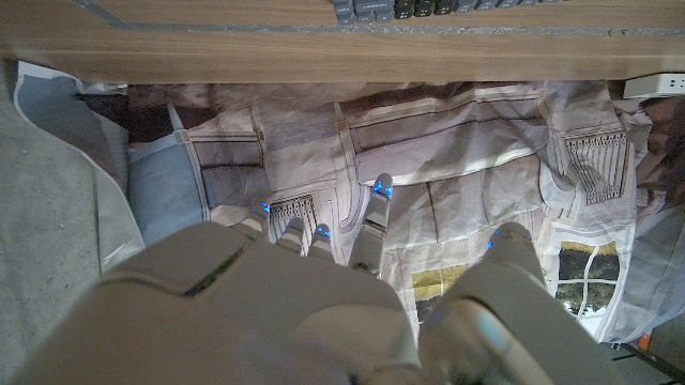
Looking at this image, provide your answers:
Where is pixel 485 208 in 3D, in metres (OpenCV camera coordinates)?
(0.389, 0.019, 0.667)

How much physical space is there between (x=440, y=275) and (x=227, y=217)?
532 millimetres

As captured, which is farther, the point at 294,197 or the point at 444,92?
the point at 444,92

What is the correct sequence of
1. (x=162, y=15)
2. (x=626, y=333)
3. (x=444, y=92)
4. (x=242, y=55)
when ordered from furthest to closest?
(x=626, y=333) → (x=444, y=92) → (x=242, y=55) → (x=162, y=15)

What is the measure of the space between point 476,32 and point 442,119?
10.39 inches

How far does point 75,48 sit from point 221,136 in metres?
0.232

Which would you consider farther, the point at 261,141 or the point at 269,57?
the point at 261,141

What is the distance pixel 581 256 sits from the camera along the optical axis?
0.710m

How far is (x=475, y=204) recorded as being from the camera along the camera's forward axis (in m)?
0.640

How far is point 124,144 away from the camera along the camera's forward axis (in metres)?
0.505

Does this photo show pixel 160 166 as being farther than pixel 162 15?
Yes

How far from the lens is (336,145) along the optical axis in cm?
53.2

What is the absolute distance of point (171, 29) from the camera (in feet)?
0.945

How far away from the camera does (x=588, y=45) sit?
400 millimetres

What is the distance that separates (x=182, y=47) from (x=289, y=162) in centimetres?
24.8

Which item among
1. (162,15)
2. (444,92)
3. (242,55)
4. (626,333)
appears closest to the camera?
(162,15)

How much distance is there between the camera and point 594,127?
659 millimetres

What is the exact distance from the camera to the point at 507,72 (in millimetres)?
534

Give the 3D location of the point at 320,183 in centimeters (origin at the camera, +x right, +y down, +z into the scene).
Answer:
(-5.9, -3.6, 53.3)

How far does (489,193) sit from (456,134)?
18.9 centimetres

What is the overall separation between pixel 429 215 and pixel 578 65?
1.395 feet

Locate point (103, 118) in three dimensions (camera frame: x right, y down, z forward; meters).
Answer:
(-0.519, -0.163, 0.506)

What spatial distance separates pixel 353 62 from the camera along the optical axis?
1.392 feet
